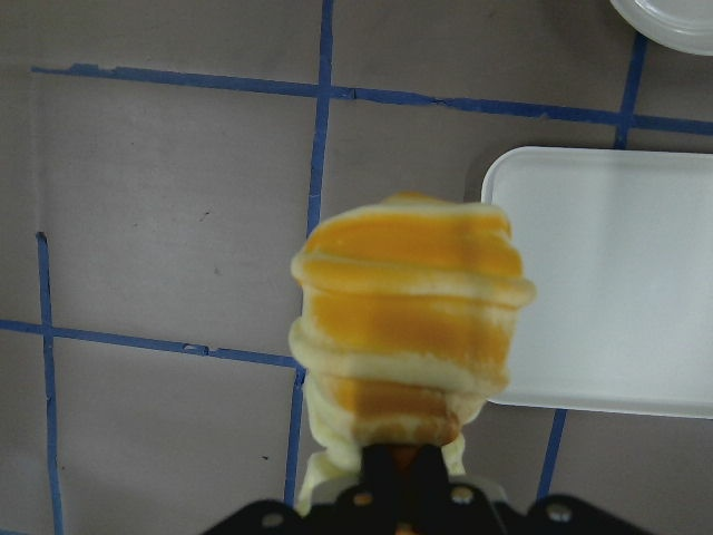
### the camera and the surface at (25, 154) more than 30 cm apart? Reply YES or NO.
YES

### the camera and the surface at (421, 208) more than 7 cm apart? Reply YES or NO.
YES

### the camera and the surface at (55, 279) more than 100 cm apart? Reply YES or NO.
NO

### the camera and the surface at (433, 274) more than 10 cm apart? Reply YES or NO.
YES

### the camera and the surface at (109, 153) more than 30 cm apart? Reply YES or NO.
YES

